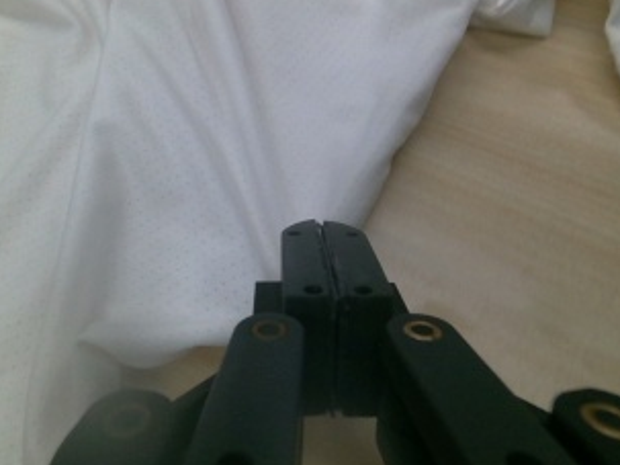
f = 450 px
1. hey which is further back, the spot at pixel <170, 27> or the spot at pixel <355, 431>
the spot at pixel <170, 27>
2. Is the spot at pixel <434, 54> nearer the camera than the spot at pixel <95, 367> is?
nope
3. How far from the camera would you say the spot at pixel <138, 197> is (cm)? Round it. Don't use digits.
thirteen centimetres
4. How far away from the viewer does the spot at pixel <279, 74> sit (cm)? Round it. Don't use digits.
fourteen centimetres
